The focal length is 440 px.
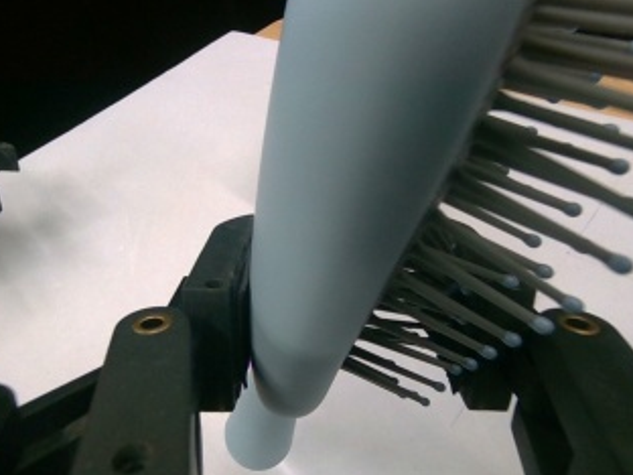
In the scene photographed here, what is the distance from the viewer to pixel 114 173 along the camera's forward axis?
434 millimetres

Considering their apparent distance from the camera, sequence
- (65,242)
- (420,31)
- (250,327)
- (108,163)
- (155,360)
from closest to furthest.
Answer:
(420,31) < (155,360) < (250,327) < (65,242) < (108,163)

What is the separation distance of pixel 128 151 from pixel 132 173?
4.5 cm

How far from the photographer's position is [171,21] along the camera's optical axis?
1.182 metres

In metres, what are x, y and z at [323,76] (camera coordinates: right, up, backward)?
(0.001, 0.017, -0.048)

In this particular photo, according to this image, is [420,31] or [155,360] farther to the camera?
[155,360]

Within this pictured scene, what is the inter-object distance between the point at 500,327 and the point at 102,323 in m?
0.300

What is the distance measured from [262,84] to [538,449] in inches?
19.35

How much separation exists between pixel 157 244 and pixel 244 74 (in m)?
0.272

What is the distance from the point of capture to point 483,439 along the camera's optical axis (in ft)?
0.709

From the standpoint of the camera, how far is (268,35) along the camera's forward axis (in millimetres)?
635

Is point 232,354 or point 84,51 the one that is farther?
point 84,51

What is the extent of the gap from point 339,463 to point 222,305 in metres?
0.179

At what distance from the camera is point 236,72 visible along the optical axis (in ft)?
1.758

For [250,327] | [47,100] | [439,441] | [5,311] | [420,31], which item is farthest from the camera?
[47,100]

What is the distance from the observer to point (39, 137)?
1034 millimetres

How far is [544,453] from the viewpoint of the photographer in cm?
6.6

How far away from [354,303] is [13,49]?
1154mm

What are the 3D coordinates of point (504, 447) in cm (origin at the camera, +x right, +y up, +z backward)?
(9.0, -10.1, -21.2)

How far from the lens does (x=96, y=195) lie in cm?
41.5

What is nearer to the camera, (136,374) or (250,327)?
(136,374)

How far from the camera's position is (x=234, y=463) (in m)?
0.229

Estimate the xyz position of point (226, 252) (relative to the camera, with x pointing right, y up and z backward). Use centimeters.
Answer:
(-1.8, -0.3, -8.8)
